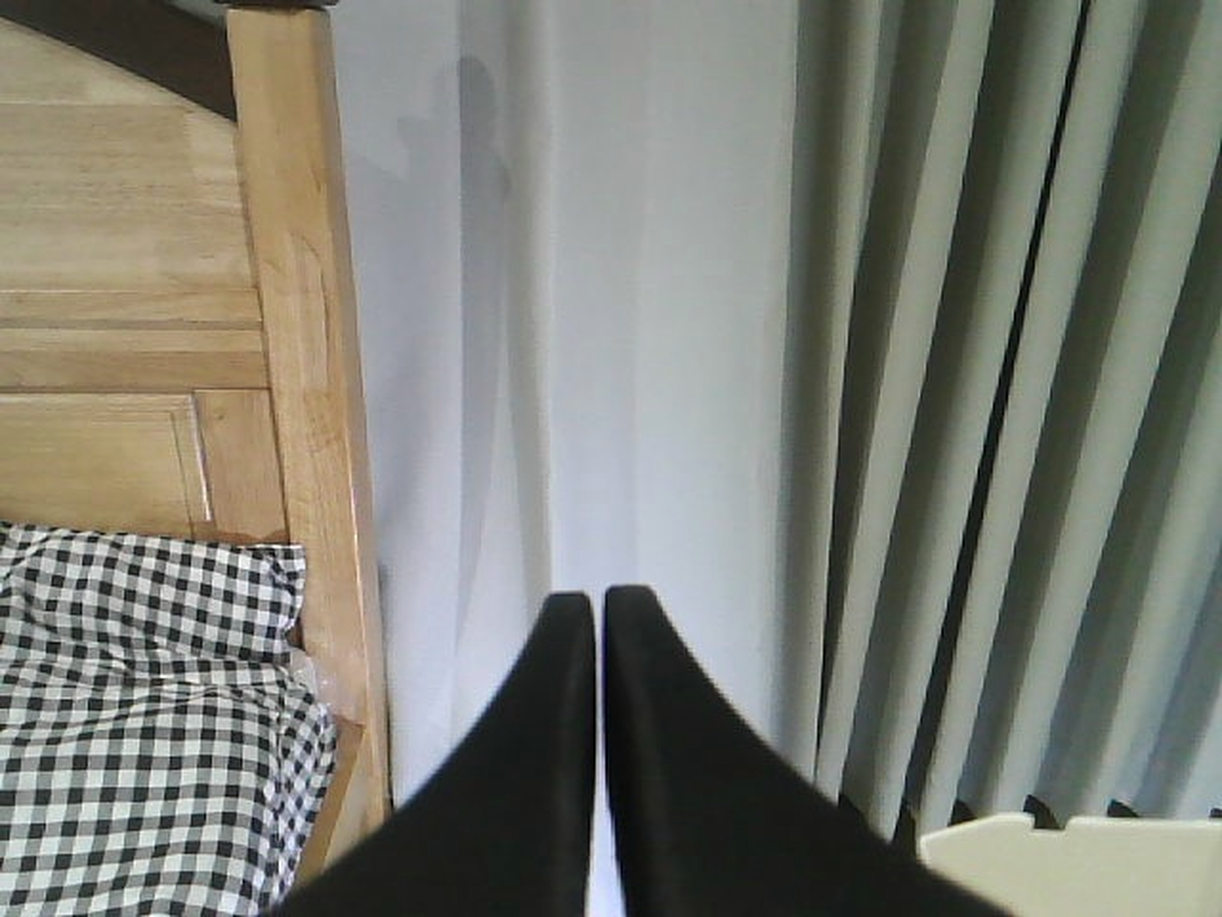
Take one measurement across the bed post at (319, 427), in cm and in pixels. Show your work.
Real size ≈ 7.3 cm
Edge pixels: (278, 431), (364, 423)
Apparent size = √((364 - 278)² + (431 - 423)²) = 86 px
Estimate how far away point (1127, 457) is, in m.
1.072
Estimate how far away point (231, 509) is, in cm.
83.3
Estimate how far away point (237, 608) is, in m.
0.812
